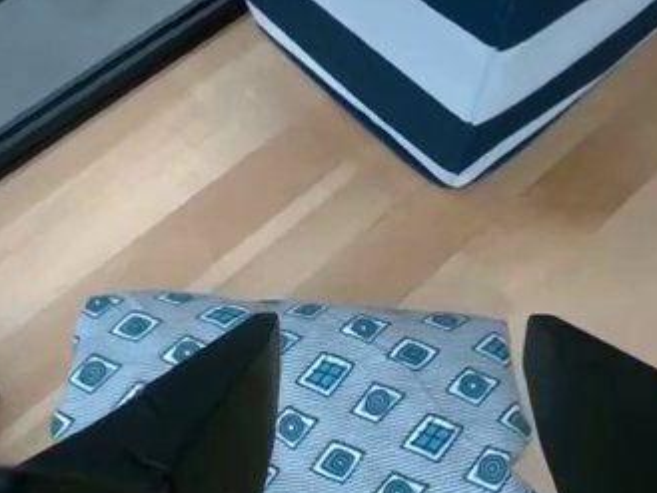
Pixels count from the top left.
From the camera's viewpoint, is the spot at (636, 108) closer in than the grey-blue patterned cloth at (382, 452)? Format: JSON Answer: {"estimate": false}
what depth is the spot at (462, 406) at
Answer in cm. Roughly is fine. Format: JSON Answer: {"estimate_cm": 29}
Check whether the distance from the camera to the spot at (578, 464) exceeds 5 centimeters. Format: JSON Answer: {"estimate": true}
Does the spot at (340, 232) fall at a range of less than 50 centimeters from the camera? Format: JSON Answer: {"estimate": true}
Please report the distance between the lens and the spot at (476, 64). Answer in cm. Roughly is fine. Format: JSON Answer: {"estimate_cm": 28}
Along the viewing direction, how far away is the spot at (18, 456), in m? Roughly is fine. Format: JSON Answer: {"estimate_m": 0.36}
